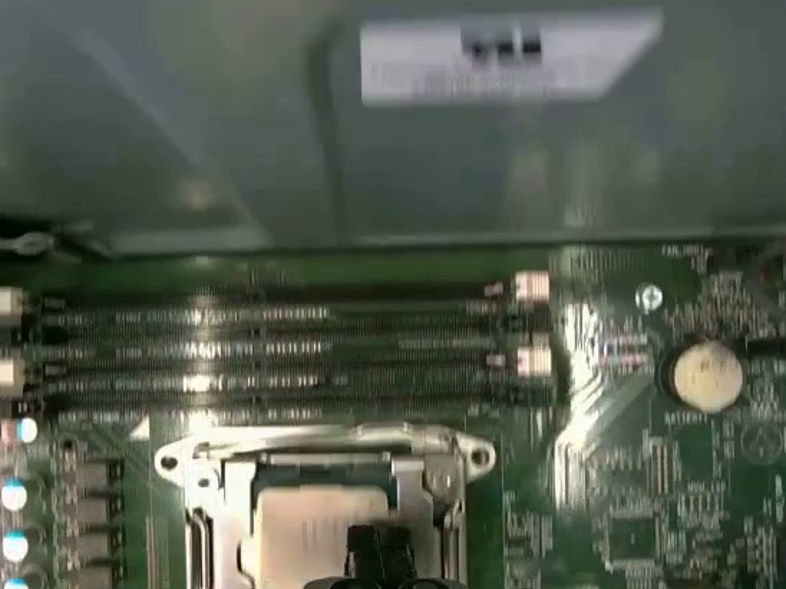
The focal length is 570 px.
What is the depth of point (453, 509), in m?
0.17
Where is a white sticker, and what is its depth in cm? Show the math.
Location: (567, 55)
Endpoints: (362, 64), (641, 54)
Size in pixels = sqrt((641 - 362)**2 + (64 - 54)**2) = 279 px
Physical size ~ 3.1 cm
Depth = focal length * physical size / size in pixels = 570 * 3.1 / 279 = 6.3 cm
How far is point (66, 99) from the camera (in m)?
0.07
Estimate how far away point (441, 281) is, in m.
0.17
